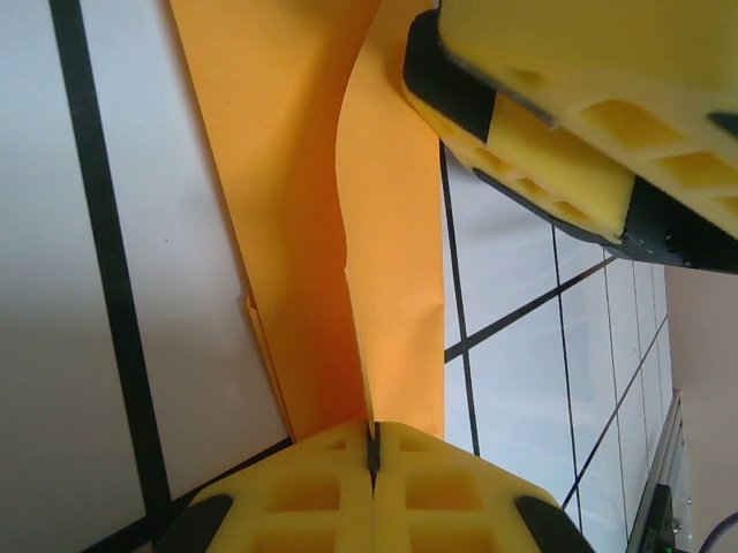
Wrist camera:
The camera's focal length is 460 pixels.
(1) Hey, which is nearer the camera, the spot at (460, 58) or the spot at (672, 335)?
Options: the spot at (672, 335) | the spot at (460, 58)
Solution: the spot at (460, 58)
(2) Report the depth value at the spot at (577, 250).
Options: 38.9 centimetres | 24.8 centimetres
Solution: 24.8 centimetres
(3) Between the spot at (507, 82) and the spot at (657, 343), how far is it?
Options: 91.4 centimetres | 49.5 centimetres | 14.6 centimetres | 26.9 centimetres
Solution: 49.5 centimetres
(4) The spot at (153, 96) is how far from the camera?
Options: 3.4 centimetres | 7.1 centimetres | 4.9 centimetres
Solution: 7.1 centimetres
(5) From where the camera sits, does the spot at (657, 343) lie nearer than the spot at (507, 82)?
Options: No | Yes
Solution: No
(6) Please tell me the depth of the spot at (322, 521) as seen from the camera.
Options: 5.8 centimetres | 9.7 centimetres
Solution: 5.8 centimetres
